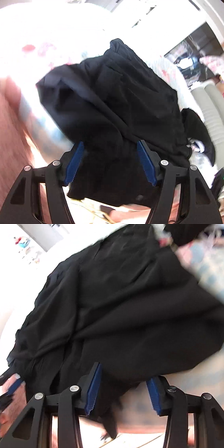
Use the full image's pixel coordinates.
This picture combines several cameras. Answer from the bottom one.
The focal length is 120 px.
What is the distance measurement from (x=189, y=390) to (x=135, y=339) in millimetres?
91

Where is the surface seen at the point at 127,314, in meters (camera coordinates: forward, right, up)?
(0.121, 0.015, 0.022)

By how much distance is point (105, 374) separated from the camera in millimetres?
116

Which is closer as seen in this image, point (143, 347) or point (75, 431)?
point (75, 431)

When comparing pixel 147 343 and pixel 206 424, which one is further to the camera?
pixel 147 343

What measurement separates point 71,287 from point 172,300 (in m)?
0.14

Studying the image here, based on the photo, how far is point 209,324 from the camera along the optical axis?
93 mm

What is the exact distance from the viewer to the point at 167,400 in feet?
0.20

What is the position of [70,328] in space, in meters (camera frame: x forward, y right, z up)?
(0.154, -0.054, 0.010)

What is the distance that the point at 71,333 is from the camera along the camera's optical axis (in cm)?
15.3

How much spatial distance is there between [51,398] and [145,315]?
0.10 metres

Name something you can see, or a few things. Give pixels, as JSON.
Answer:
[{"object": "grey door", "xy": [40, 229]}]

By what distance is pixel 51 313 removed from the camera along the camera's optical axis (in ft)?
0.58

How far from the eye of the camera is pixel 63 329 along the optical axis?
15.9 centimetres

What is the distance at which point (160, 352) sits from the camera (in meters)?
0.10

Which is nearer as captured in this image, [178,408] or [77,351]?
[178,408]

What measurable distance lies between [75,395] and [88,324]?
0.310ft

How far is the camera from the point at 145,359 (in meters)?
0.10
